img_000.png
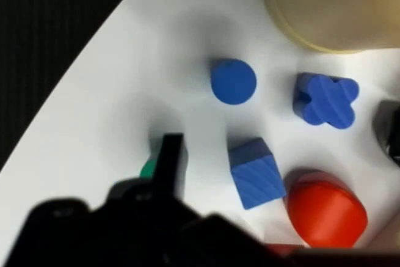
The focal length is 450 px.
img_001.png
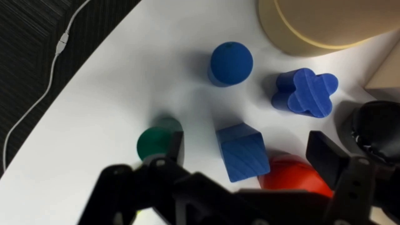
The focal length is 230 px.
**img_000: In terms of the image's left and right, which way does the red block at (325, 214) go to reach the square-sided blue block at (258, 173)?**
Left

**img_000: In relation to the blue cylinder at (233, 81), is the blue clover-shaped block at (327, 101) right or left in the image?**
Right

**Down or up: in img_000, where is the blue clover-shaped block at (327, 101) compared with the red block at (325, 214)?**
Up

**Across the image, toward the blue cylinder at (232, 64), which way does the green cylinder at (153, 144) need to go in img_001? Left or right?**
Right

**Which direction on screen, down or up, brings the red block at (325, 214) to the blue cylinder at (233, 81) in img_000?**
Up

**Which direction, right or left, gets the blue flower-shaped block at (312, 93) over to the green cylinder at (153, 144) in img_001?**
Left

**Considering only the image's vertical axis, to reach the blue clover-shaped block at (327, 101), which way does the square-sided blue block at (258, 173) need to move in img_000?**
Up

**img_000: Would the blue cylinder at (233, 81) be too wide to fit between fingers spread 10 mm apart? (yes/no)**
Yes

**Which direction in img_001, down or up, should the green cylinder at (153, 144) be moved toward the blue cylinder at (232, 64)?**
Up

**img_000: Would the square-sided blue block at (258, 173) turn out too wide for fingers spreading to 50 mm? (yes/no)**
No

